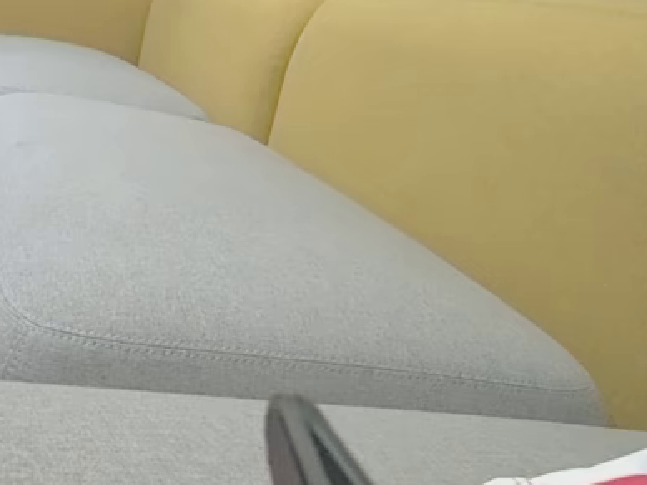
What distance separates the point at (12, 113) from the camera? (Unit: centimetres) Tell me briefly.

Approximately 125.2 cm.

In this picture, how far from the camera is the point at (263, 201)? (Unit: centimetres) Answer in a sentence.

I'd estimate 96.6 cm.

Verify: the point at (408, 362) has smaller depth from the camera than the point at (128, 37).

Yes

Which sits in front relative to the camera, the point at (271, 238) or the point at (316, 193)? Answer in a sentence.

The point at (271, 238) sits closer.

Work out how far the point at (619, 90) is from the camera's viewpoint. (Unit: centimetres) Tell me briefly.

Depth: 95.1 cm.

